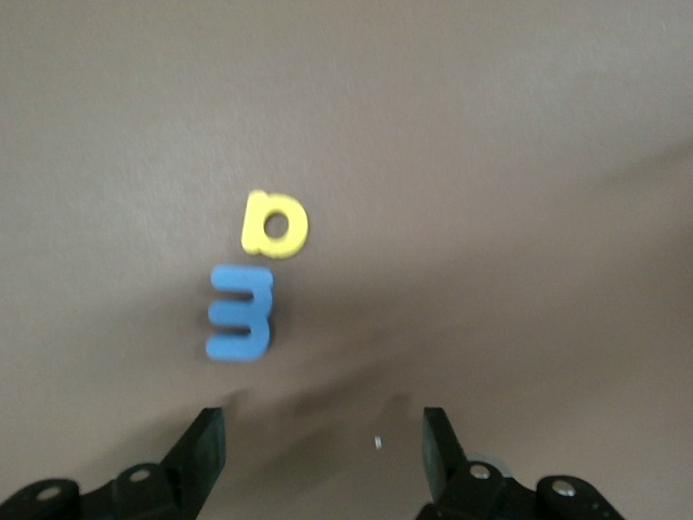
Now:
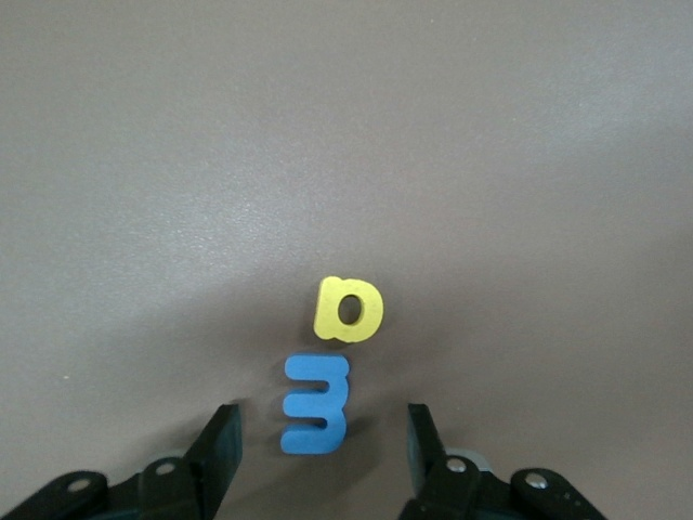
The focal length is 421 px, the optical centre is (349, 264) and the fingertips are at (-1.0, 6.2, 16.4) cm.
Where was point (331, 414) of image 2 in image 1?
[255, 323]
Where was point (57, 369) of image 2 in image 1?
out of view
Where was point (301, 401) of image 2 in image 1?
[226, 310]
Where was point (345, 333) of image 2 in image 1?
[271, 248]
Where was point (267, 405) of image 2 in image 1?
[194, 316]
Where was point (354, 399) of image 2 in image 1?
[279, 310]
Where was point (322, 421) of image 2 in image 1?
[246, 330]
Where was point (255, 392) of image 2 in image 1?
[181, 302]
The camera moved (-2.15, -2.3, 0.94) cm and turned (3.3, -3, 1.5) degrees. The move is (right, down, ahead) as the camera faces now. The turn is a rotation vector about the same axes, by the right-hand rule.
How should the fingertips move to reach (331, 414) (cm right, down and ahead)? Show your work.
Match in image 1: (255, 323)
Lens distortion: small
Without the rotation = (255, 323) rotated by (-3.3, 3, -1.5) degrees = (279, 349)
Shift in y = 349 - 414 = -65 px
Pixels from centre = 349 - 264 = 85 px
Depth = (focal length * move down - pixels from centre * move ahead) / shift = (421 * (-2.3) - 85 * 0.94) / (-65) = (-968.3 - 79.9) / (-65) = -1048.2 / (-65) = 16.1 cm
Right of the camera = (x - centre x) * depth / focal length = (331 - 349) * 16.1 / 421 = -0.7 cm
Down from the camera = (y - centre y) * depth / focal length = (414 - 264) * 16.1 / 421 = 5.7 cm
From the fingertips = (right, down, depth) - fingertips = (-0.7, 5.7, 16.1) - (-1.0, 6.2, 16.4) = (0.3, -0.5, -0.3) cm
If I closed now, would that point be between the fingertips? yes
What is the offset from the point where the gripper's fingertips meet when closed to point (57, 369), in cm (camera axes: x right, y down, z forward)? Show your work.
Match in image 1: out of view, so can't triangulate
Estimated depth: about 15.2 cm
Right of the camera: about -10.7 cm
Down from the camera: about 3.8 cm
From the fingertips = (right, down, depth) - fingertips = (-10.7, 3.8, 15.2) - (-1.0, 6.2, 16.4) = (-9.7, -2.4, -1.2) cm
If I closed now, would that point be between the fingertips? no
